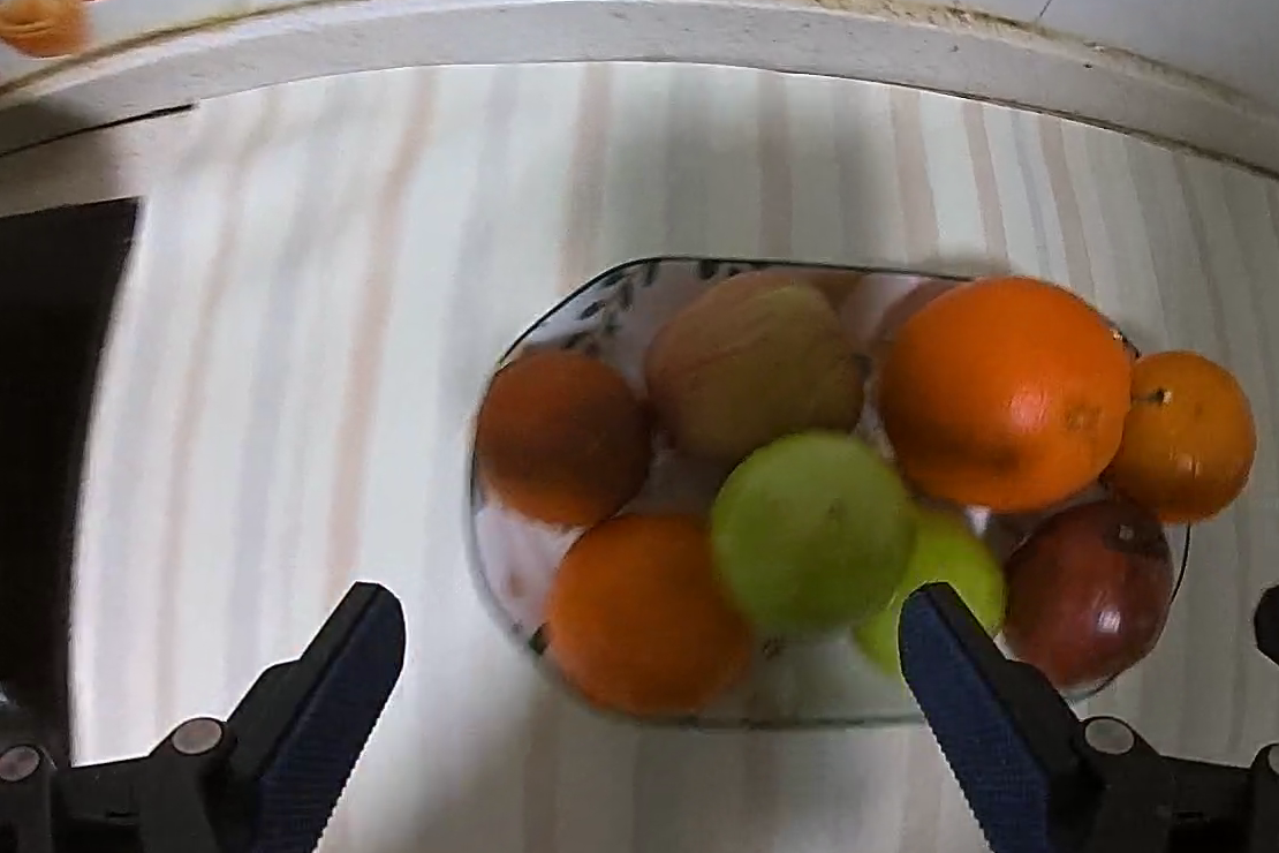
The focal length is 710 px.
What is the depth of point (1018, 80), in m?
0.289
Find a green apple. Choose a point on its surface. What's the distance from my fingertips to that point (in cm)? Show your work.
Where the fingertips would meet: pixel (647, 577), depth ≈ 13.1 cm
Green apple: pixel (812, 519), depth ≈ 16.1 cm
Forward = object depth - fingertip depth = 16.1 - 13.1 = 3.0 cm
Right of the fingertips ≈ 3.9 cm
Down from the fingertips ≈ -0.5 cm
Total distance = √(forward² + right² + down²) = √(3.0² + 3.9² + (-0.5)²) = 4.9 cm
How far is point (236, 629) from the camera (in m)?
0.241
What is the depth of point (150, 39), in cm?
26.9
